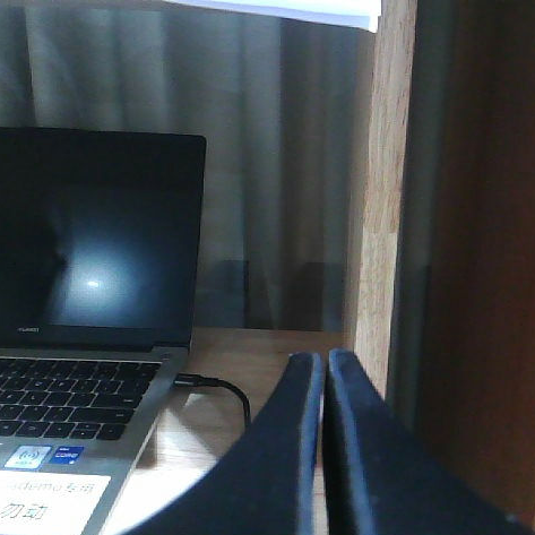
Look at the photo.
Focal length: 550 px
- If a marble started at the paper at column 33, row 503 and rolled straight toward the right edge of the photo, would it cross the photo's centre line?
= yes
- After spinning the image a half circle, would the paper at column 33, row 503 lie right or left of centre?
= right
- Suppose the keyboard at column 13, row 396 moved straight down the image without any sideways drift. Would it end up in the left half of the frame?
= yes
- Should the operator aim the camera further left or right to push the keyboard at column 13, row 396 out of the frame sooner?
= right
